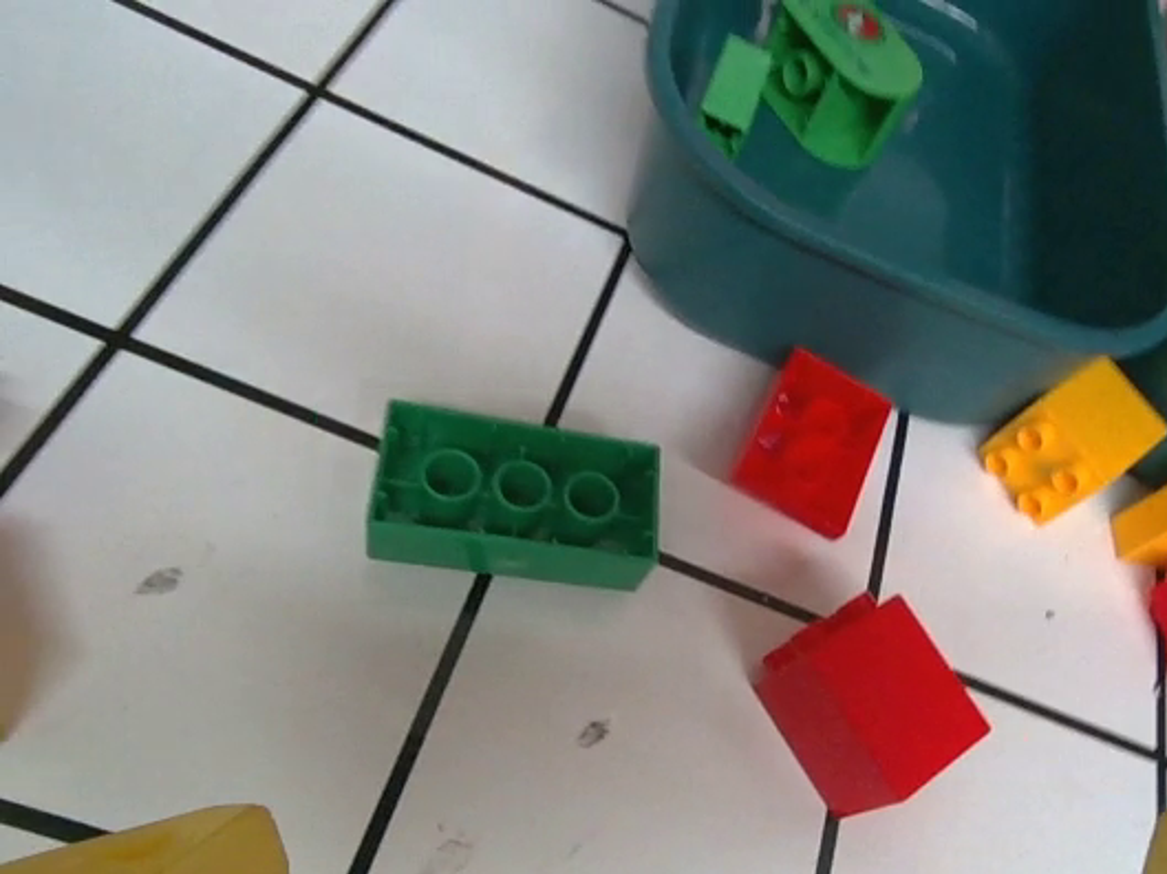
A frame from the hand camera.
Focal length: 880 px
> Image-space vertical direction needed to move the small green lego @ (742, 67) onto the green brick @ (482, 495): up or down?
Down.
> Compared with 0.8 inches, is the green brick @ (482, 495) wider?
Yep.
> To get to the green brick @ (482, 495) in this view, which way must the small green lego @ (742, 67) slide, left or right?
Left.
